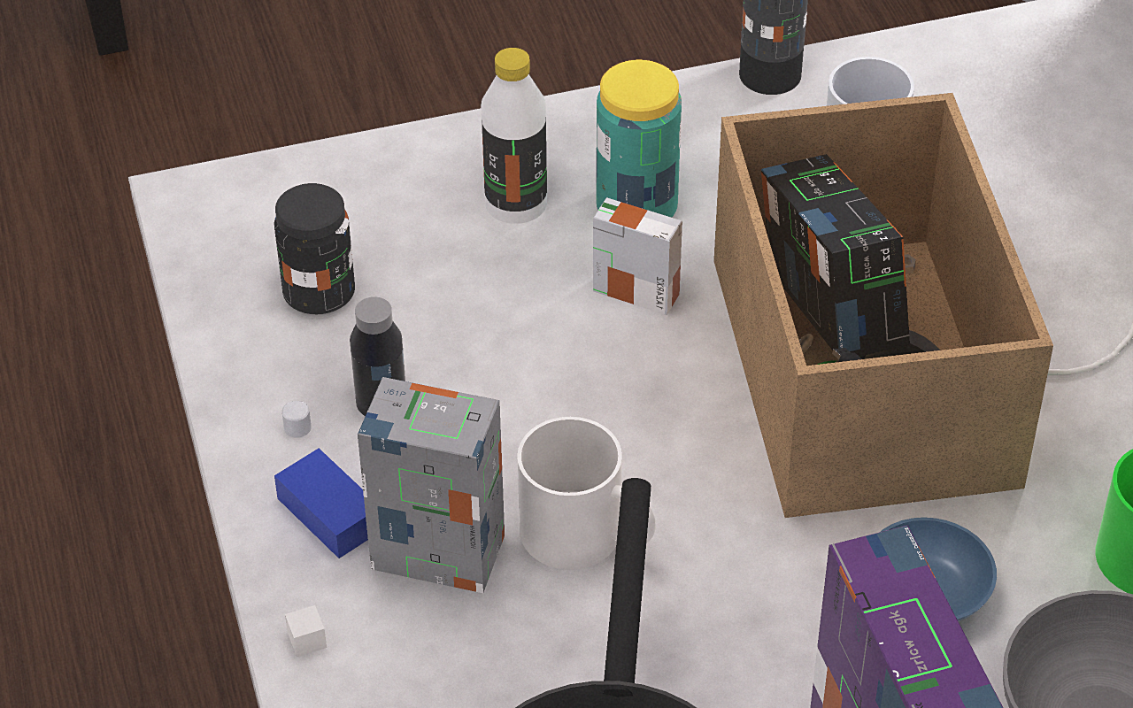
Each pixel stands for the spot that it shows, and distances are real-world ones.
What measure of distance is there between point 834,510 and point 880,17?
2021mm

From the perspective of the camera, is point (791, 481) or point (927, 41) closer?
point (791, 481)

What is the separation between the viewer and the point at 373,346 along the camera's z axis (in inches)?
78.83

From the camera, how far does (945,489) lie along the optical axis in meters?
1.992

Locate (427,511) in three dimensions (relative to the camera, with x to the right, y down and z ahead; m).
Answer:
(-0.107, 0.121, 1.879)

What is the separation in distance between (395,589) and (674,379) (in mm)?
320

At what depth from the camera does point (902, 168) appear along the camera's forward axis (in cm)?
213.1

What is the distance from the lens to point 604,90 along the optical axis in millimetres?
2126

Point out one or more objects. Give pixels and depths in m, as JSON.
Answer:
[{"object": "cube", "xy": [305, 631], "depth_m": 1.881}, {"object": "box", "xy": [836, 256], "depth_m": 1.922}]

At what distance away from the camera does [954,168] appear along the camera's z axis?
2.076 metres

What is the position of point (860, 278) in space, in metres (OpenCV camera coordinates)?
(0.232, -0.060, 1.937)

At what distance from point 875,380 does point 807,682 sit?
0.236 meters

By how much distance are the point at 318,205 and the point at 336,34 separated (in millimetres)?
1815

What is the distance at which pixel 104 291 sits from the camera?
11.381 ft

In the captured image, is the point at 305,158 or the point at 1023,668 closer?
the point at 1023,668

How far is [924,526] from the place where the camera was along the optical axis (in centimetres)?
195.1

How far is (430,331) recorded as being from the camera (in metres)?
2.133
